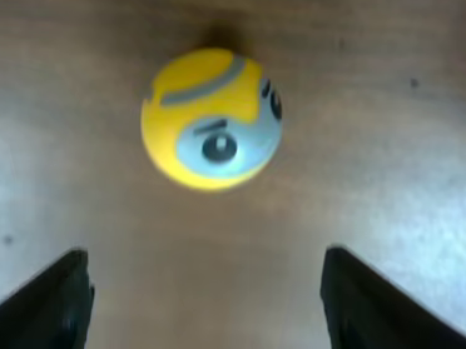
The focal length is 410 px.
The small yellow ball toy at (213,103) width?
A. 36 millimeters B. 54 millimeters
B
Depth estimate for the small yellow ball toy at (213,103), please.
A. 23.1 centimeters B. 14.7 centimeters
B
